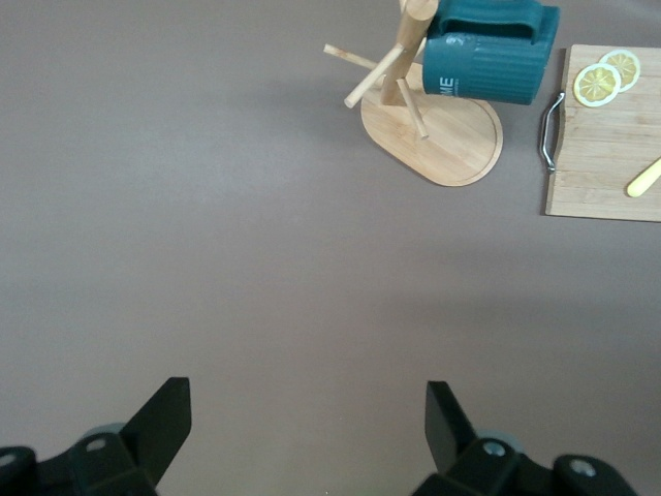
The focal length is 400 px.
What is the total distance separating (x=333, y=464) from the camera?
0.67 m

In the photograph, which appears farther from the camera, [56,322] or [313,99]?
[56,322]

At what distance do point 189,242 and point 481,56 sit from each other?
19.12 inches

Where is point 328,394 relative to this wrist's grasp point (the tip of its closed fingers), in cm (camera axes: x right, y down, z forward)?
(0.2, 17.0, 49.0)

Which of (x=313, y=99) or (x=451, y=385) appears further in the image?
(x=451, y=385)

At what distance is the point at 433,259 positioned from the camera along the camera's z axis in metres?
0.62

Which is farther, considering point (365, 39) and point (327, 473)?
point (327, 473)

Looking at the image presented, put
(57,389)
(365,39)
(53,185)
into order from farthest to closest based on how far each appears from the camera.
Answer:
(57,389), (53,185), (365,39)

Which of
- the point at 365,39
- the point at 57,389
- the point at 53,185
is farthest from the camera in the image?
the point at 57,389

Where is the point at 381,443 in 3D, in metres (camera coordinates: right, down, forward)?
(0.080, 0.318, 0.662)

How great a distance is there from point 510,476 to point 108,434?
0.11 meters

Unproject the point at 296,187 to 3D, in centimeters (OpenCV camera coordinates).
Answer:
(-5.6, -9.9, 61.2)

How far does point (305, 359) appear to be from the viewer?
0.65 metres

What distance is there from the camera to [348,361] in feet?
2.12

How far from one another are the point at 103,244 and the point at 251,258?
24.0 cm

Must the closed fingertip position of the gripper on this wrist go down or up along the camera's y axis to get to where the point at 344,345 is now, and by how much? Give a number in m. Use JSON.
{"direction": "down", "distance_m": 0.087}

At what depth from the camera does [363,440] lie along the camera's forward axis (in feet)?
2.17

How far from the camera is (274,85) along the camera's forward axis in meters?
0.59

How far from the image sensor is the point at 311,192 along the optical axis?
612 mm

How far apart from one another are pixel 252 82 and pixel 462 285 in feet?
1.46

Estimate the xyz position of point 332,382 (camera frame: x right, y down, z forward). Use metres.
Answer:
(-0.003, 0.212, 0.651)

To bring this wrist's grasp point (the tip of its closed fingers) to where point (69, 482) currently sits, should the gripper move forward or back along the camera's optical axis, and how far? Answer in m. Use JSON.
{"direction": "back", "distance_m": 0.067}

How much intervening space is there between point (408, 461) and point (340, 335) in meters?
0.25

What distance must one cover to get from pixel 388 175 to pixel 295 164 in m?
0.14

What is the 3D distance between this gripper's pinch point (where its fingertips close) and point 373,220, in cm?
46.9

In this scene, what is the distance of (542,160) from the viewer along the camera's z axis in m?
0.59

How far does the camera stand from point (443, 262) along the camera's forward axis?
0.62 metres
